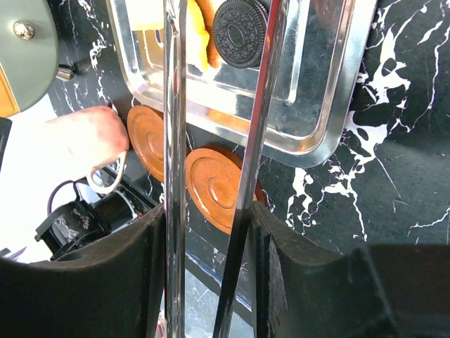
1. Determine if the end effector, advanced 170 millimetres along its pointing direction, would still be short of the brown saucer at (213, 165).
No.
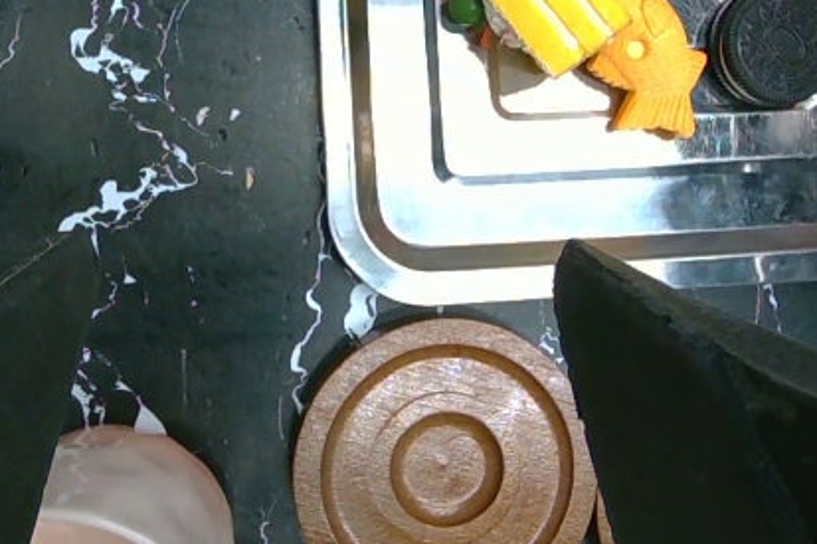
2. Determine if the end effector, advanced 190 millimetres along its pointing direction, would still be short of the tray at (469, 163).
No.
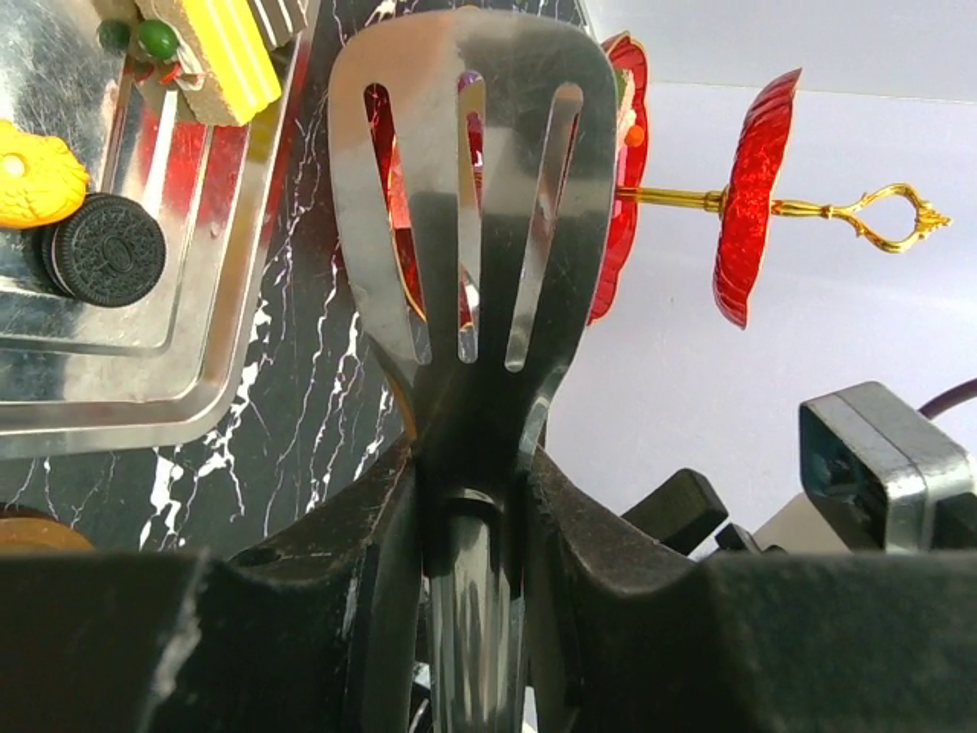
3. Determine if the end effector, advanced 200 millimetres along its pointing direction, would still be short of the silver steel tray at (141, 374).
No.
